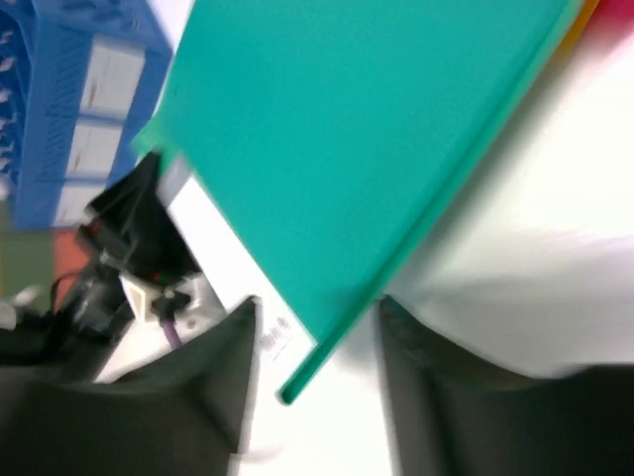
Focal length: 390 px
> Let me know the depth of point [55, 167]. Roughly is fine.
~48 cm.
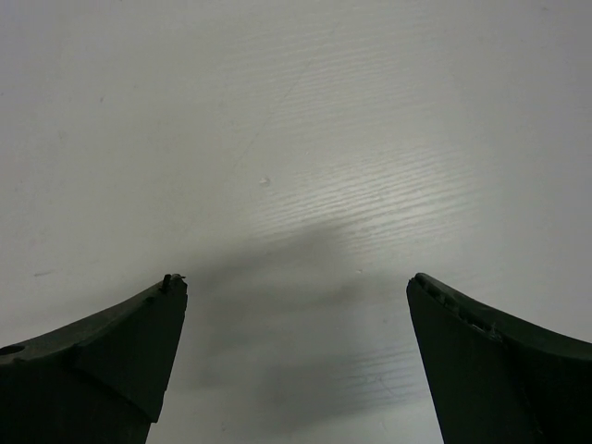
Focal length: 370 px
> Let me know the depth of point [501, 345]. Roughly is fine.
~8 cm.
